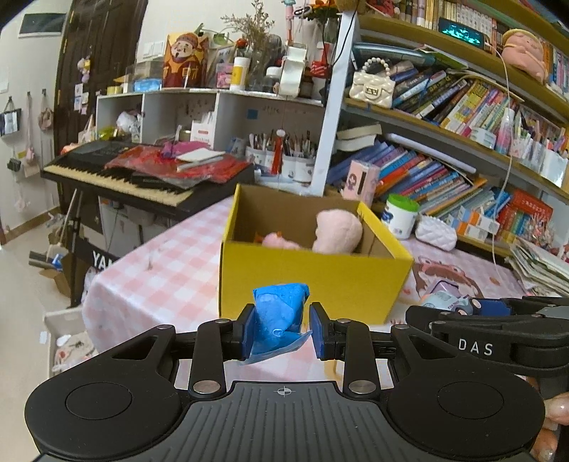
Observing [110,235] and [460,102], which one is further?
[110,235]

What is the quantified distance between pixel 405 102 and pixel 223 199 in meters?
0.61

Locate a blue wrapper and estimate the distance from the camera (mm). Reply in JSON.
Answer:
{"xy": [279, 313], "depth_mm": 138}

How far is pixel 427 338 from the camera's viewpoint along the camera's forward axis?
0.08 m

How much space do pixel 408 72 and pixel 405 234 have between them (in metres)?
0.49

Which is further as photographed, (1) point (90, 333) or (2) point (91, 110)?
(2) point (91, 110)

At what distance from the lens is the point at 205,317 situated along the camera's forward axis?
33.1cm

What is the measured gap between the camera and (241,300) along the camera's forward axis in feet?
1.05

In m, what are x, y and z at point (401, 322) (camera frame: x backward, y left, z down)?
(-0.381, -0.183, 0.122)

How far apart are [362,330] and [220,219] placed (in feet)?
1.77

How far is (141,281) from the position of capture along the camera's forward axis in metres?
0.36

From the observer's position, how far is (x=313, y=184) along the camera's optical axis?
77.9cm

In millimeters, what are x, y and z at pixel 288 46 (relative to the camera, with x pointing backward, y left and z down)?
(-586, -6, -549)

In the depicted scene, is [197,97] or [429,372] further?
[197,97]

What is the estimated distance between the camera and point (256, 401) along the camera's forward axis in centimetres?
5.5

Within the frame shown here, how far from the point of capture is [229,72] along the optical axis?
78.6 centimetres

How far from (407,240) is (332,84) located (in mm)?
481

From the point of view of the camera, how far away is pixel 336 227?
0.44 meters
